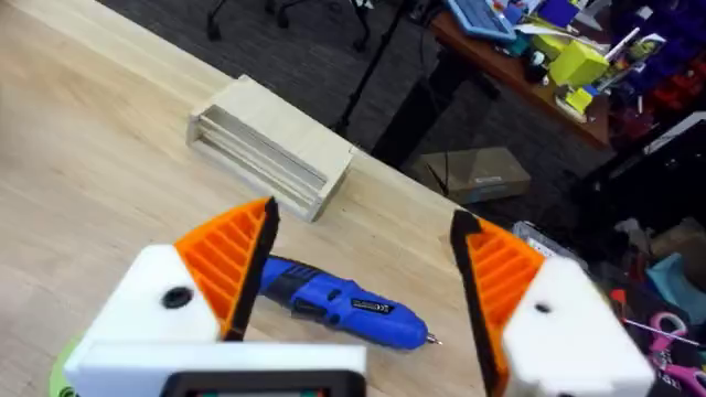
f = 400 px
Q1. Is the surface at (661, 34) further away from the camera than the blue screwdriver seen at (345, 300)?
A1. yes

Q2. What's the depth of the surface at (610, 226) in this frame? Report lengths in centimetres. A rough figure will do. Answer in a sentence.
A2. The camera is separated from the surface at (610, 226) by 220 centimetres.

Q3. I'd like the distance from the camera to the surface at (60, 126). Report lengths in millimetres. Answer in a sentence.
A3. The estimated depth of the surface at (60, 126) from the camera is 445 millimetres.

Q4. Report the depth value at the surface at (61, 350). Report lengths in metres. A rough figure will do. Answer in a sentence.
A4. In camera coordinates, the surface at (61, 350) has a depth of 0.33 metres.

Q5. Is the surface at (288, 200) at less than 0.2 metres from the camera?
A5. no

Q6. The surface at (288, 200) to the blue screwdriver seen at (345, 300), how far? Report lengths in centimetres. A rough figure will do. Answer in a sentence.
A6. As the crow flies, the surface at (288, 200) to the blue screwdriver seen at (345, 300) is 15 centimetres.

